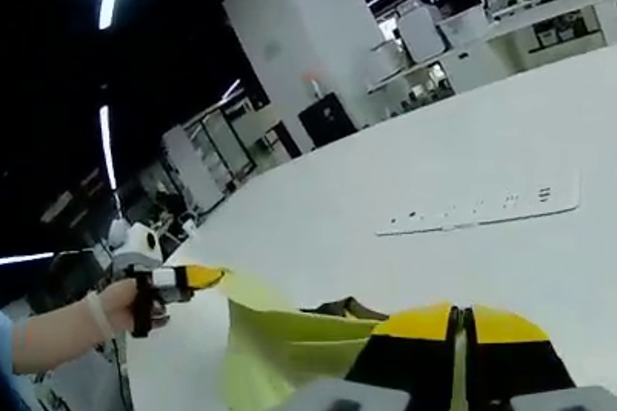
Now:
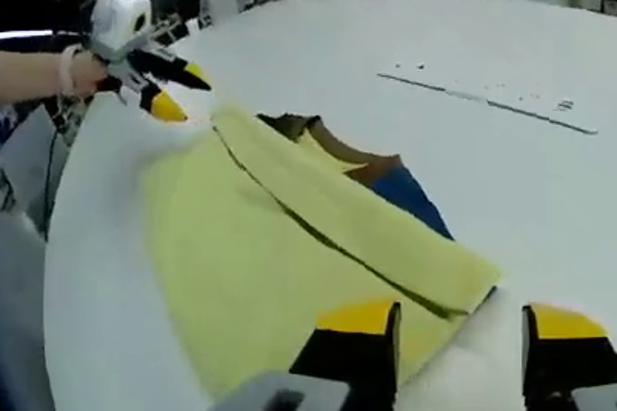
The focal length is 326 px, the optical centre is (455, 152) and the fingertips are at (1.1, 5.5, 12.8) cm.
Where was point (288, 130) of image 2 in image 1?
[330, 316]
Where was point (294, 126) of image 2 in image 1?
[336, 310]
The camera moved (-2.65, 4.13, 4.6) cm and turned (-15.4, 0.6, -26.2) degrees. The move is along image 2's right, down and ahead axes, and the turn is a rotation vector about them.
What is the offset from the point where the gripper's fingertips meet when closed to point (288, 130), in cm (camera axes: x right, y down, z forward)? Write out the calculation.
Match in image 1: (330, 316)
Lens distortion: too large to triangulate
Depth by eye ≈ 30.3 cm
Right of the camera ≈ -17.2 cm
Down from the camera ≈ -2.3 cm
From the fingertips = (right, down, depth) - fingertips = (-17.2, -2.3, 30.3) - (1.1, 5.5, 12.8) = (-18.3, -7.8, 17.5) cm
Between the fingers? no
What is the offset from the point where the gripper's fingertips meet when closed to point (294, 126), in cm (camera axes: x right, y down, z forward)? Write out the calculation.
Match in image 1: (336, 310)
Lens distortion: too large to triangulate
Depth by eye ≈ 30.5 cm
Right of the camera ≈ -16.5 cm
Down from the camera ≈ -2.6 cm
From the fingertips = (right, down, depth) - fingertips = (-16.5, -2.6, 30.5) - (1.1, 5.5, 12.8) = (-17.6, -8.1, 17.7) cm
Between the fingers? no
